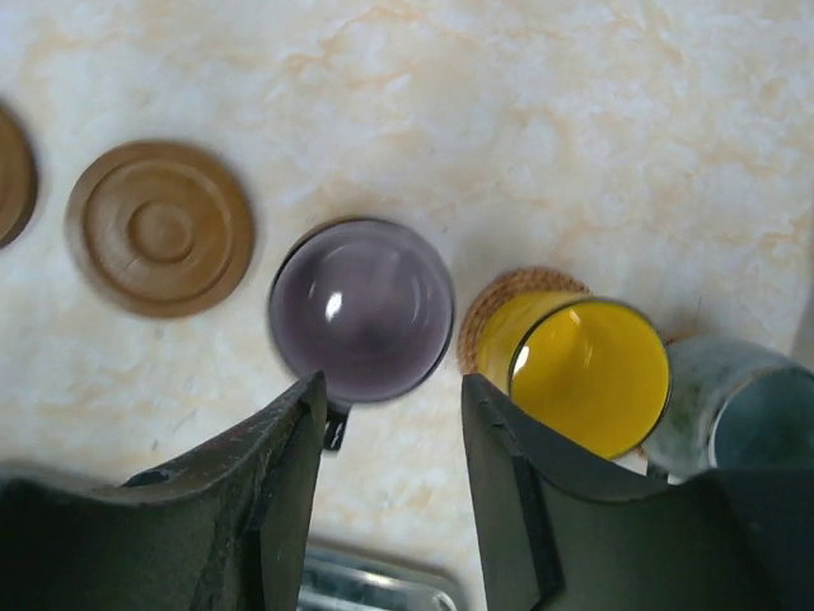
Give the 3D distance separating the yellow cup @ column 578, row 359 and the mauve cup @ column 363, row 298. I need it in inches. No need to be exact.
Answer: Approximately 6 in.
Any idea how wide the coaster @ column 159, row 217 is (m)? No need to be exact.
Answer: Around 0.11 m across.
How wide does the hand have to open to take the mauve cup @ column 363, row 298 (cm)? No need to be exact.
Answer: My estimate is 9 cm.
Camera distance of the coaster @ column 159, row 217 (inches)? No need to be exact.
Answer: Roughly 12 in.
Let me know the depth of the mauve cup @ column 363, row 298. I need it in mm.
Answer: 318 mm or so.
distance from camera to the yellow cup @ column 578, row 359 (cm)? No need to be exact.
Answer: About 33 cm.
